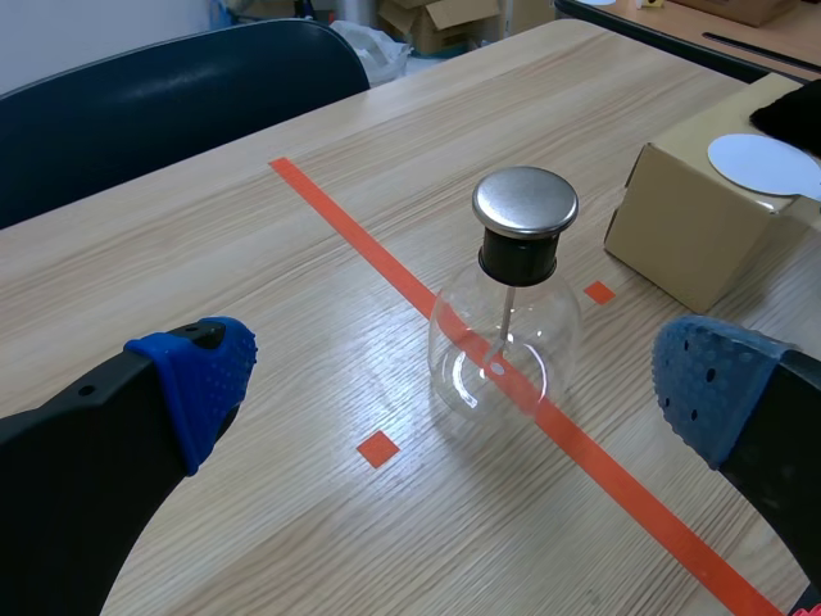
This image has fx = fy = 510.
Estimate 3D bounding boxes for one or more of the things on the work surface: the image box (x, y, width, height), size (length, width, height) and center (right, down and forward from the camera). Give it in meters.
- clear glass bottle: [428, 167, 153, 258]; [0.078, 0.063, 0.155]; [0.054, 0.008, 0.285] m

